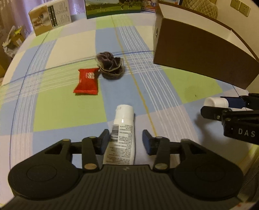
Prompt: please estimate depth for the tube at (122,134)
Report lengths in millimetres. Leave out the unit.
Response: 152

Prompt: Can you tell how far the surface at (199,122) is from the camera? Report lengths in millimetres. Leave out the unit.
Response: 199

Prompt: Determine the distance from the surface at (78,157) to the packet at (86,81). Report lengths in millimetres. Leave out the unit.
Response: 135

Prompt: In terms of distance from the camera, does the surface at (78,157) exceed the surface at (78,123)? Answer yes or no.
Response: no

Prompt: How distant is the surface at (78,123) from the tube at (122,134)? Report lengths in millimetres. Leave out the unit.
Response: 86

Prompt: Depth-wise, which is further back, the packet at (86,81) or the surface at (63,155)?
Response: packet at (86,81)

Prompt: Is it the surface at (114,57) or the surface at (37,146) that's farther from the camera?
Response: surface at (114,57)

